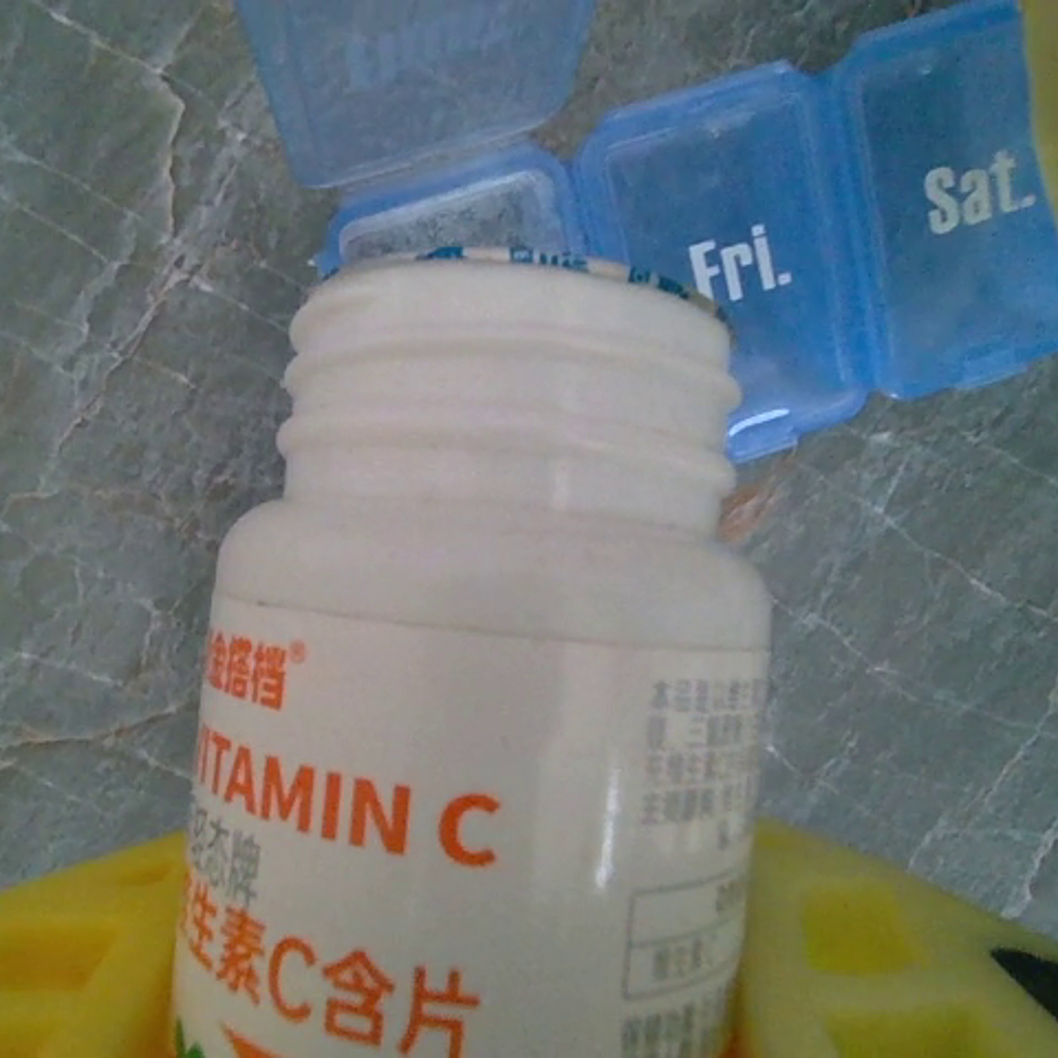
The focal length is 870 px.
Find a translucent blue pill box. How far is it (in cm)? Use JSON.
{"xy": [858, 208], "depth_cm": 9.4}
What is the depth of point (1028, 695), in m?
0.139
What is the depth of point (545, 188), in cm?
9.2
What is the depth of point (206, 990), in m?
0.060
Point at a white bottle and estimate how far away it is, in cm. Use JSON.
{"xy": [486, 655], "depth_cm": 5.4}
